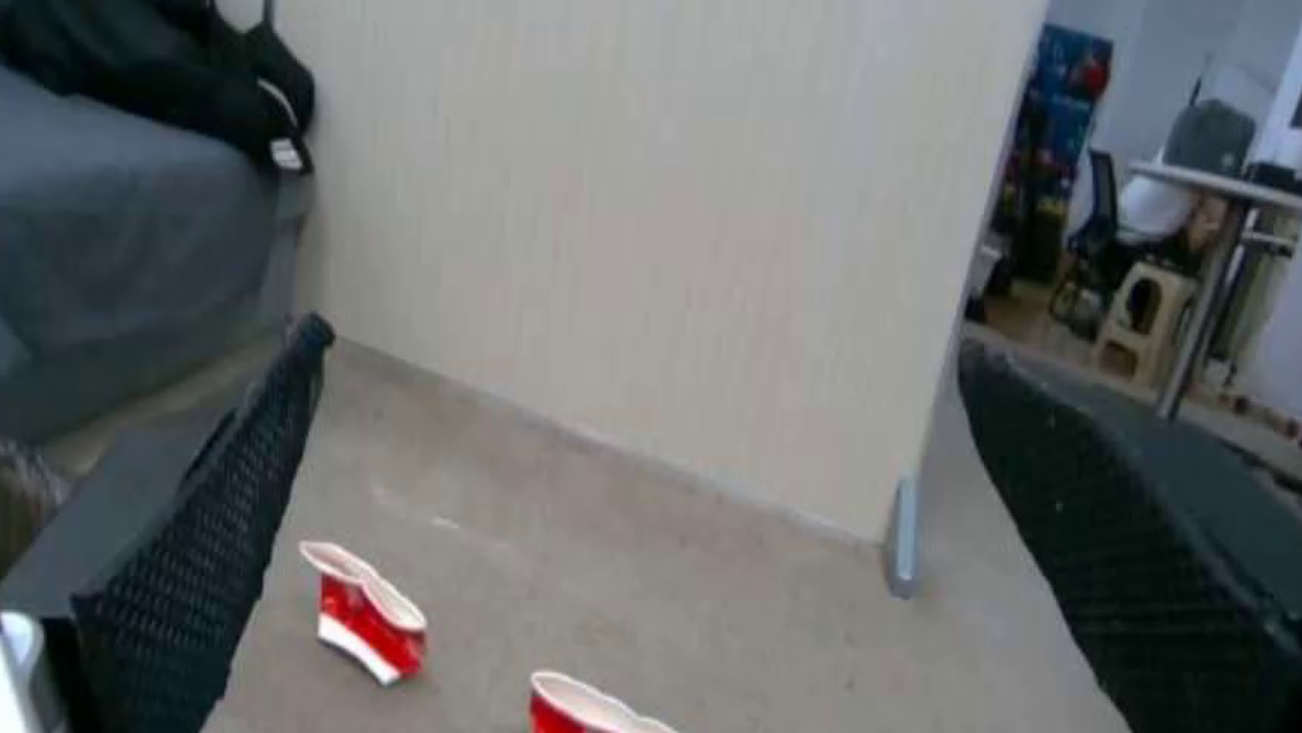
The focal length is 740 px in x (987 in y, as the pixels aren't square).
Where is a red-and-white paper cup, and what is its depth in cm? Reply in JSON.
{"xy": [372, 622], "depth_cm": 75.1}
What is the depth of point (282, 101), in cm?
128.3
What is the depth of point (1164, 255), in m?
4.275
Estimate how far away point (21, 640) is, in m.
0.061
